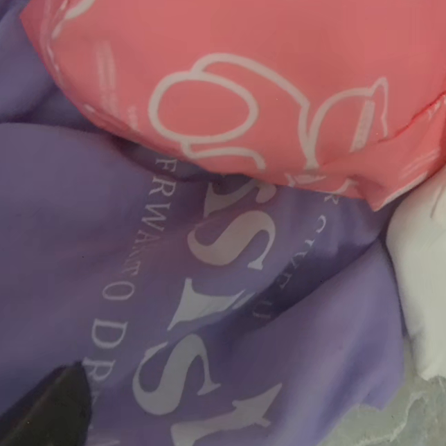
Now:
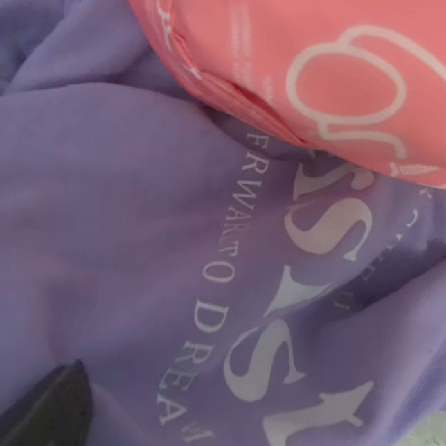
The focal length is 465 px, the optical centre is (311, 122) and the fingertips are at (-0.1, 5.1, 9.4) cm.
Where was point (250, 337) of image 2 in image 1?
[160, 353]
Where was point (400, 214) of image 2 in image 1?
[307, 221]
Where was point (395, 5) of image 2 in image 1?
[242, 34]
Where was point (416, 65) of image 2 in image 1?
[266, 85]
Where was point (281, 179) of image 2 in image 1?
[190, 199]
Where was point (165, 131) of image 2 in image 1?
[71, 164]
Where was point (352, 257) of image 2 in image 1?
[258, 266]
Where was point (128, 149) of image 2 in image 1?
[30, 185]
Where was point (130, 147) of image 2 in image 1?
[32, 183]
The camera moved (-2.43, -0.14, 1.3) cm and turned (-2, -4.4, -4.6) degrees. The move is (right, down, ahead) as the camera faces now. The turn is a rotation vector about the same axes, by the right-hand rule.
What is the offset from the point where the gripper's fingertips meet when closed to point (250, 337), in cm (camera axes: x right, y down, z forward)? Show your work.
Match in image 1: (160, 353)
Lens distortion: small
With the camera's turn undone = (160, 353) rotated by (2, 4.4, 4.6) degrees = (184, 317)
Shift in x = 184 - 250 = -66 px
Pixels from centre = 184 - 311 = -127 px
Depth = (focal length * move right - pixels from centre * move ahead) / shift = (465 * (-2.43) - (-127) * 1.3) / (-66) = (-1129.95 - (-165.1)) / (-66) = -964.85 / (-66) = 14.6 cm
Right of the camera ~ -1.9 cm
Down from the camera ~ 6.3 cm
From the fingertips = (right, down, depth) - fingertips = (-1.9, 6.3, 14.6) - (-0.1, 5.1, 9.4) = (-1.8, 1.2, 5.2) cm
Would the fingertips close on that exact spot? no
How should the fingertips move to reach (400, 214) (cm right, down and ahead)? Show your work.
Match in image 1: (307, 221)
Lens distortion: small
With the camera's turn undone = (307, 221) rotated by (2, 4.4, 4.6) degrees = (335, 205)
Shift in x = 335 - 400 = -65 px
Pixels from centre = 335 - 311 = 24 px
Depth = (focal length * move right - pixels from centre * move ahead) / shift = (465 * (-2.43) - 24 * 1.3) / (-65) = (-1129.95 - 31.2) / (-65) = -1161.15 / (-65) = 17.9 cm
Right of the camera ~ 3.4 cm
Down from the camera ~ 3.3 cm
From the fingertips = (right, down, depth) - fingertips = (3.4, 3.3, 17.9) - (-0.1, 5.1, 9.4) = (3.5, -1.8, 8.5) cm
Would the fingertips close on that exact spot? no
